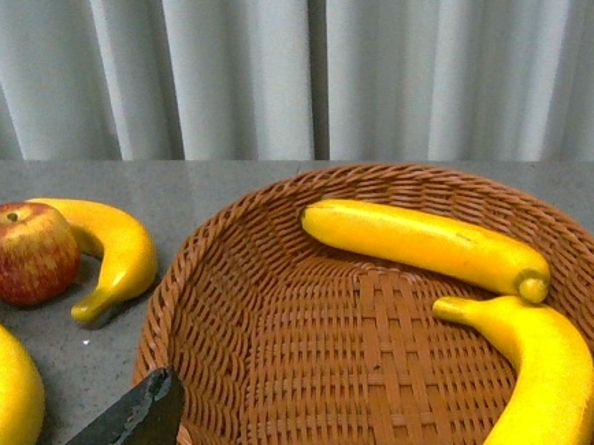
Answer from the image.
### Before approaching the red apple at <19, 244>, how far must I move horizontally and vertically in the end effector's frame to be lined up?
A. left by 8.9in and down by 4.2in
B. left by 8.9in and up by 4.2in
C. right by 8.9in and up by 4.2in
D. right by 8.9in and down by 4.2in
A.

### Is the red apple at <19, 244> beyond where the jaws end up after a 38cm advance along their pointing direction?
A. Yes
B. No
B.

